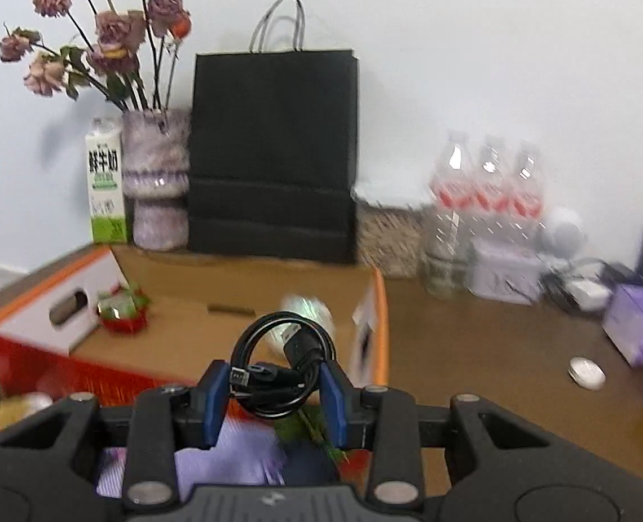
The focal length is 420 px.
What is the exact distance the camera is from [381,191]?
611 millimetres

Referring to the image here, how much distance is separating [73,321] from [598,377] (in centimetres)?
57.1

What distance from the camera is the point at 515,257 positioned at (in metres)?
0.571

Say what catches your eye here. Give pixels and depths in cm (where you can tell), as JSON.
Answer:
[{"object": "small white disc", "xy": [586, 372], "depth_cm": 38.4}, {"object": "coiled black cable", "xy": [274, 371]}]

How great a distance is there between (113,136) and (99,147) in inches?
1.33

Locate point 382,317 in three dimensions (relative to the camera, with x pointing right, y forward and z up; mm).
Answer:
(52, 350, -47)

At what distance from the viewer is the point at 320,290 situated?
47.0 cm

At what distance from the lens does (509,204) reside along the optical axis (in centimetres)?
61.8

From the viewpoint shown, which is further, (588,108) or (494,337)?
(588,108)

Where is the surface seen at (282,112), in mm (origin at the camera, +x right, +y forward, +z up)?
(-54, 582, 216)

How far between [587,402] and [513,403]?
9.2 cm

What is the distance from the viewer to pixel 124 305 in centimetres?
41.7

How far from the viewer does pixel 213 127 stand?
1.997 feet

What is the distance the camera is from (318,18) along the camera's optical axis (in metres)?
0.622

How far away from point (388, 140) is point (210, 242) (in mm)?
338

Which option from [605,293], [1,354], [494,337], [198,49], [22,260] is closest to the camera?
[1,354]

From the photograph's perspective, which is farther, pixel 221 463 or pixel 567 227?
pixel 567 227

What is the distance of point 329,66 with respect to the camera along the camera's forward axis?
0.542 m
